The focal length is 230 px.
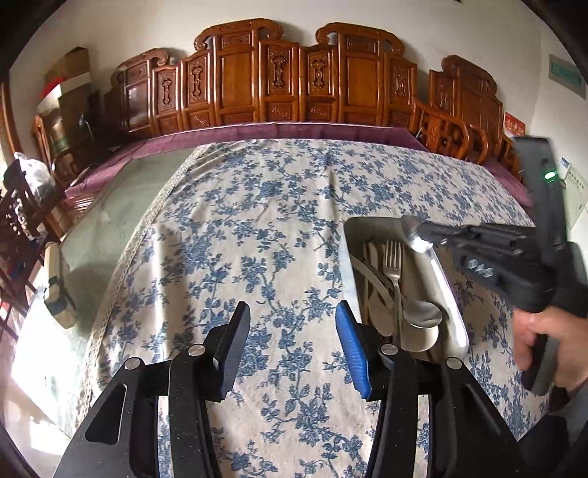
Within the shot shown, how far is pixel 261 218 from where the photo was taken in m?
0.378

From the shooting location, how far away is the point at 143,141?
1105 mm

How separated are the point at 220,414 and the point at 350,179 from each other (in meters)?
0.476

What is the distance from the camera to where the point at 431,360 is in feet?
0.692

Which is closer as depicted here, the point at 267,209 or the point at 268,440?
the point at 268,440

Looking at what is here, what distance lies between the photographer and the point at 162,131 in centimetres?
112.8

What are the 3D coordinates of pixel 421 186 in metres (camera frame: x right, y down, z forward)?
(0.307, -0.152, 0.465)

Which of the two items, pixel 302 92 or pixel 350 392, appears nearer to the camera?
pixel 350 392

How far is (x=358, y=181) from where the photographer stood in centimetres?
46.3

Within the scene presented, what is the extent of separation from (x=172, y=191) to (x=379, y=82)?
1232mm

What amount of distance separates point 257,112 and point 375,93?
0.689 metres

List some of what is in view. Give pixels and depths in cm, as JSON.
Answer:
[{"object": "table knife", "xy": [380, 315], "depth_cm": 23.4}, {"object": "spoon", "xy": [422, 314], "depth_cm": 21.8}, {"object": "fork", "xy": [394, 265], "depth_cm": 28.9}, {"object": "blue-flowered tablecloth", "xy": [257, 228], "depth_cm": 36.0}]

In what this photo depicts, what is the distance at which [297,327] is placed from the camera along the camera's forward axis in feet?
0.825

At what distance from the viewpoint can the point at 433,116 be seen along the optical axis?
83.9cm

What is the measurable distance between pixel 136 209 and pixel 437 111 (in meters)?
1.276

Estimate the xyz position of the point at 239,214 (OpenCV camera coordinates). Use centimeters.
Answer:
(-9.4, -6.2, 38.5)

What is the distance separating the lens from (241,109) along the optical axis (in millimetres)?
1088

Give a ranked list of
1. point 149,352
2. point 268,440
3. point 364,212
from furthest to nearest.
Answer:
point 364,212, point 149,352, point 268,440
